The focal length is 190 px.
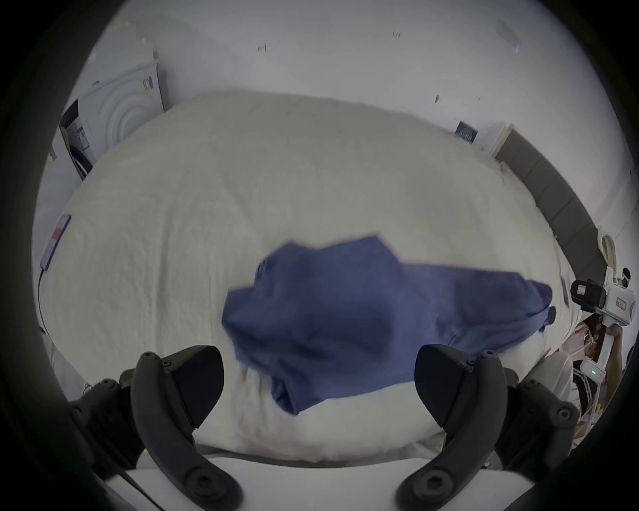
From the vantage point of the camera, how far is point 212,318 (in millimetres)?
171

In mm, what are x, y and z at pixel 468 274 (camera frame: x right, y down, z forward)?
(236, 29, 240)

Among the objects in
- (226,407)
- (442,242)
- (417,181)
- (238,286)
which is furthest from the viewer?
(417,181)

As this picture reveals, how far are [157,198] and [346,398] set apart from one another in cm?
40.1

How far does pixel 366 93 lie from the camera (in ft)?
2.433

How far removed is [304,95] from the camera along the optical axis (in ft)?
2.255

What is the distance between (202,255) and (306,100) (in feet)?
2.625

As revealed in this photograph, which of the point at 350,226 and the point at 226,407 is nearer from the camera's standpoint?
the point at 226,407

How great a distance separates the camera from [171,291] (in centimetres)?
17.4

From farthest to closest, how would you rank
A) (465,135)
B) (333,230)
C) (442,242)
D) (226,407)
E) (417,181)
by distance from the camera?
(465,135) → (417,181) → (442,242) → (333,230) → (226,407)

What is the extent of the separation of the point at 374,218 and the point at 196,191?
0.289 m

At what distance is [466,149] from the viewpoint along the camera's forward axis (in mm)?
672

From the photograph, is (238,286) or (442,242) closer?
(238,286)

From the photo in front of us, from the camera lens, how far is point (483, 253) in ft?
0.950

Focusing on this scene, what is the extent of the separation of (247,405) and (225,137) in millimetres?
496

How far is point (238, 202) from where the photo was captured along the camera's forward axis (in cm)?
25.3

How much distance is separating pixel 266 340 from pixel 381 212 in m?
0.245

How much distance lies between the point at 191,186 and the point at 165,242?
0.113 meters

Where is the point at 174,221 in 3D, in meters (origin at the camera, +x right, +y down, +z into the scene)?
(-0.214, -0.051, 0.221)

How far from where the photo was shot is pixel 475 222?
1.101 feet

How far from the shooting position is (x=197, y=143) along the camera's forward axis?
33.0 centimetres

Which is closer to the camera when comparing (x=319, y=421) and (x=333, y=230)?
(x=319, y=421)

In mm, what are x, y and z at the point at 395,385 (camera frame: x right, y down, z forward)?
(81, 140, 163)
